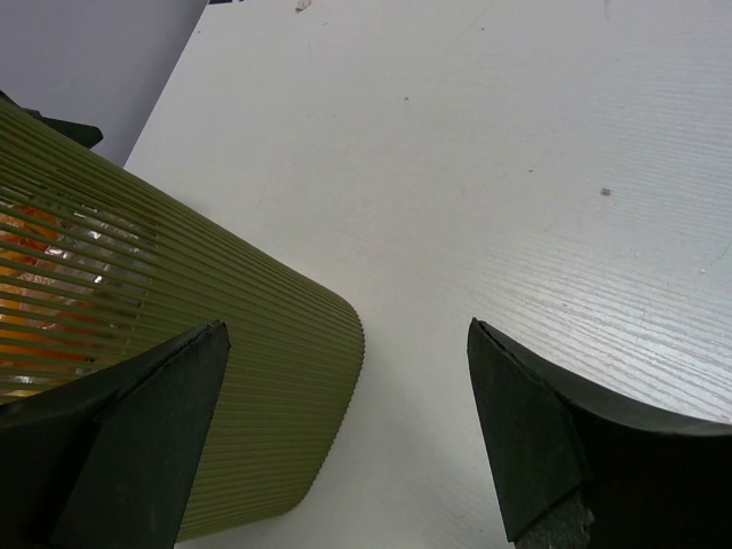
camera to the bin wall seen at <269, 343> longer than camera to the spot at pixel <125, 429>? (Y/N)
Y
Any idea how far the lattice seen at <46, 275> is from the spot at pixel <88, 230>, in m?
approx. 0.024 metres
Please report the distance between the lens and the lattice seen at <46, 275>. Use m.
approx. 0.177 metres
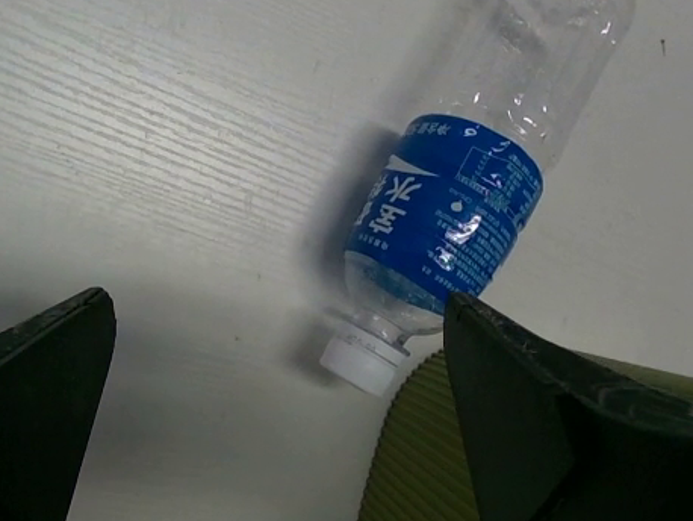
camera to the spot at pixel <587, 492> longer than camera to the spot at pixel <96, 79>? (Y/N)
N
Any idea how far the spot at pixel <612, 288> is from the spot at pixel <587, 492>, in m?
approx. 0.314 metres
Please report the distance between the lens and the spot at pixel <211, 386>. Use m.
approx. 0.255 metres
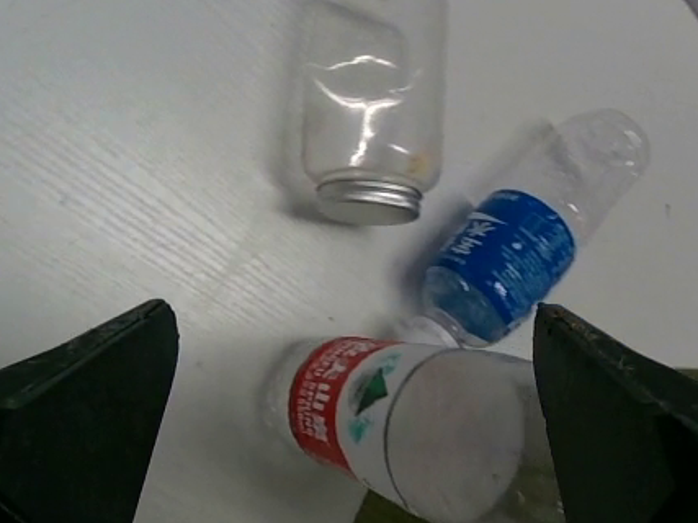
camera to the blue-labelled bottle seen at <510, 252> longer than camera to the spot at pixel <672, 58>? (Y/N)
N
Any idea how far the spot at pixel <571, 478> is from the blue-labelled bottle seen at <510, 252>, in m?
approx. 0.232 metres
Please report the distance between the lens and the spot at pixel <536, 193>. Use m.
approx. 0.425 metres
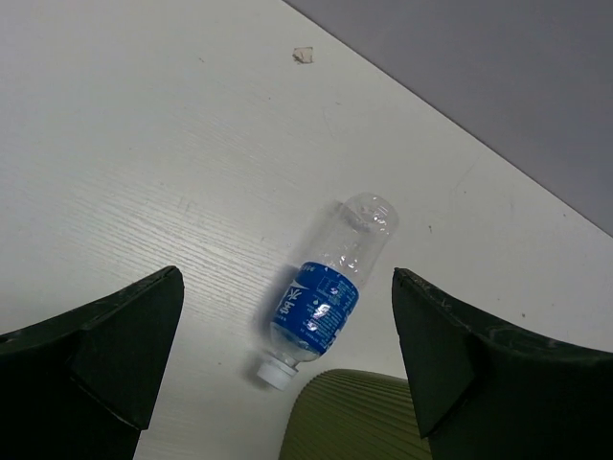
camera to the spot at pixel <102, 363> longer than camera to the spot at pixel <262, 282>? (Y/N)
N
Any idea how far the spot at pixel <276, 103> is from the small white scrap seen at <304, 57>, in m?
approx. 0.076 metres
Please report the distance between the lens and the small white scrap seen at <304, 57>. Use m.
approx. 0.443 metres
